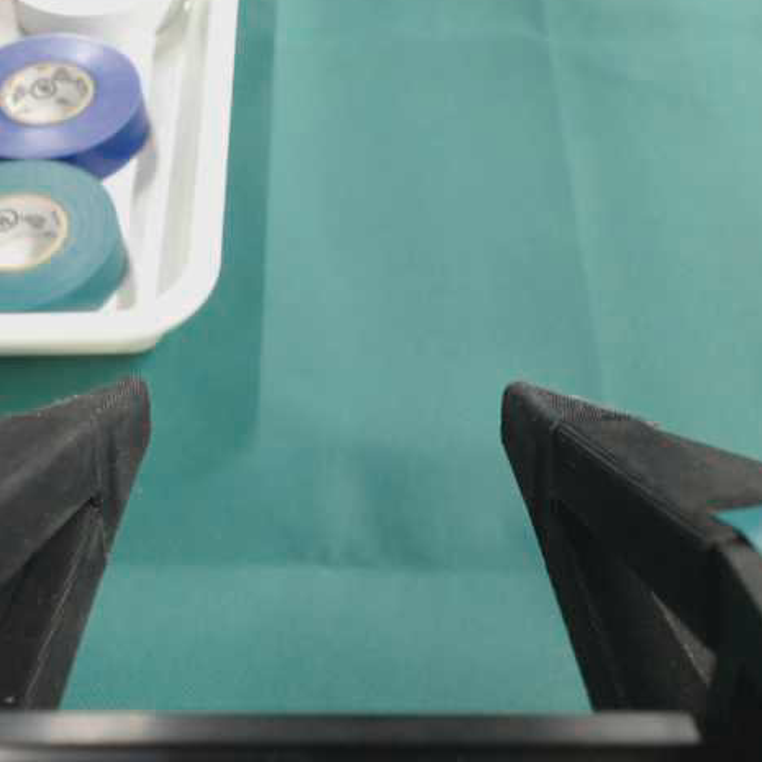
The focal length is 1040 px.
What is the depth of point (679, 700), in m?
0.121
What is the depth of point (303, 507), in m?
0.321
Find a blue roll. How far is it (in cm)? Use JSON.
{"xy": [56, 97], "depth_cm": 41.0}
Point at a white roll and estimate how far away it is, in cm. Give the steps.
Pixel: (107, 7)
Edge pixels: (17, 7), (174, 7)
Size in the image = 174 - 17 = 157 px
Physical size ≈ 6.8 cm
Distance from the camera = focal length * physical size / size in the image = 1040 * 6.8 / 157 = 45.0 cm
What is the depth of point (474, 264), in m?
0.380
